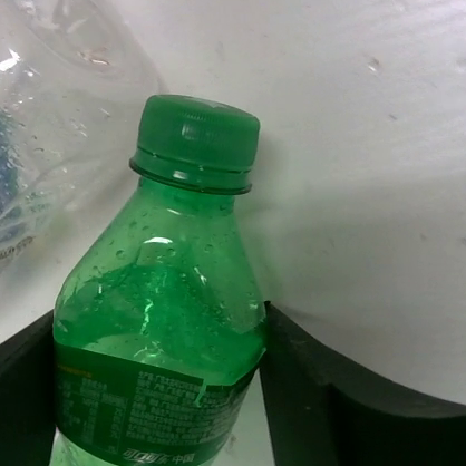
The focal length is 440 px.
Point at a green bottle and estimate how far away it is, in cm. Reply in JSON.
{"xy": [156, 356], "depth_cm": 10.5}
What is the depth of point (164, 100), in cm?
10.7
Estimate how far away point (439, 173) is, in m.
0.11
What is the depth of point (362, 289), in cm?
13.2
